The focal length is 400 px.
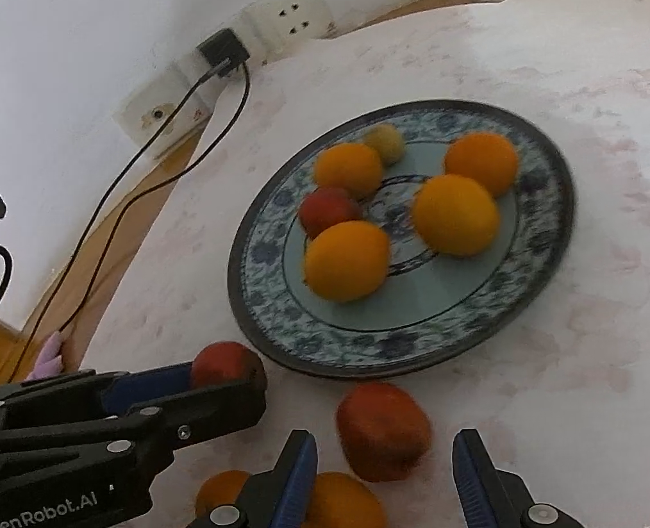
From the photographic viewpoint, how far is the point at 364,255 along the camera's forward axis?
0.514 ft

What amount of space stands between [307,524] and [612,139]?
0.771 feet

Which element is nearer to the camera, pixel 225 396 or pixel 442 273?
pixel 225 396

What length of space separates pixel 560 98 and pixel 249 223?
0.210 metres

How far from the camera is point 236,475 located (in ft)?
0.457

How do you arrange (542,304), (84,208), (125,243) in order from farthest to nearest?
(84,208) > (125,243) > (542,304)

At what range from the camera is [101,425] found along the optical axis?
98mm

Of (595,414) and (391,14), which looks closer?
(595,414)

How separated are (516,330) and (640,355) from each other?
5.1 cm

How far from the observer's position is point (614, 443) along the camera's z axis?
0.095 meters

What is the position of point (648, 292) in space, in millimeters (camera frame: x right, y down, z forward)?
(126, 5, 117)

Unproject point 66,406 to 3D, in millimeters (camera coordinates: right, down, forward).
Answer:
(-116, 54, 138)

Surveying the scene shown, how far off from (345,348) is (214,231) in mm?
163

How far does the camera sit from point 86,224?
44.8 cm

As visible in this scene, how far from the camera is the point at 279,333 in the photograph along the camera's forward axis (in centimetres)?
17.7

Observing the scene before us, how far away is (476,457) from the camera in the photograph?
8.9 centimetres

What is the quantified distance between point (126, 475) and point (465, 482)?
89 mm

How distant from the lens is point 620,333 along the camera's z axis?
0.115 m

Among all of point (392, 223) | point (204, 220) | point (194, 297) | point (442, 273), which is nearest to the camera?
point (442, 273)

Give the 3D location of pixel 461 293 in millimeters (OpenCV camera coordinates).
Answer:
(55, 11, 153)

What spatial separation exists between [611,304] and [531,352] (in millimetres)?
39

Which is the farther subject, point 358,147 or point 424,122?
point 424,122

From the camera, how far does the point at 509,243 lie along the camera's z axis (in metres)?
0.155
